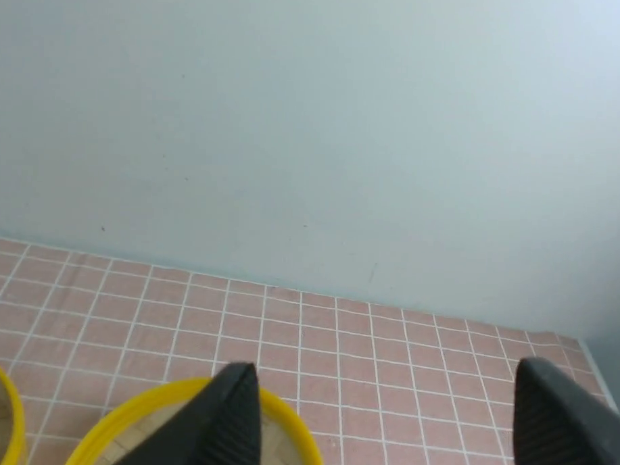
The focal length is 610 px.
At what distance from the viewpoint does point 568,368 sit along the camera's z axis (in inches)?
32.39

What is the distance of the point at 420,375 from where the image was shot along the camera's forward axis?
0.751 meters

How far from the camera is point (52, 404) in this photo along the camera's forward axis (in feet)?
2.028

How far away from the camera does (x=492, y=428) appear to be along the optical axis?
707 mm

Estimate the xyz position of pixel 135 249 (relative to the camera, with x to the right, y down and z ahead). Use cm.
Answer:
(-21.8, 2.1, 79.4)

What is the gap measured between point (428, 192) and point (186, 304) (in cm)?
32.5

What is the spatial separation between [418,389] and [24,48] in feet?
1.842

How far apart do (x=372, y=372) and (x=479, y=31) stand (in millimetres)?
404

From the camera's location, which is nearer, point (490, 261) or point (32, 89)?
point (32, 89)

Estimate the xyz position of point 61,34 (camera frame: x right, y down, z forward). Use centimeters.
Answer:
(-23.9, -19.1, 62.1)

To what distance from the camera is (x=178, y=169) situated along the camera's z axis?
716 millimetres

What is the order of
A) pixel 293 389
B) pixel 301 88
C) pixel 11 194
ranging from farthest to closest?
pixel 11 194 > pixel 293 389 > pixel 301 88

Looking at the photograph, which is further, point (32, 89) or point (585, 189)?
point (585, 189)

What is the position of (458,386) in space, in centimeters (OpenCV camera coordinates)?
(18.5, 19.2, 74.9)

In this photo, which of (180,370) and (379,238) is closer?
(180,370)

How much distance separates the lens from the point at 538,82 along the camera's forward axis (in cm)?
63.2

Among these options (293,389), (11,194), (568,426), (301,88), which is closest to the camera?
(568,426)

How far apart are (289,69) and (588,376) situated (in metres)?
0.576

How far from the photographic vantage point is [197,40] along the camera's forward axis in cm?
61.6

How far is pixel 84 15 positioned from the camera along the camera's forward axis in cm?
60.6

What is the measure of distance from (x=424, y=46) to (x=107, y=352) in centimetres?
46.5

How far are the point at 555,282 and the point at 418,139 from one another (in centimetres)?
29.7

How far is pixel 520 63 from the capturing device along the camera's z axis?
0.620 meters
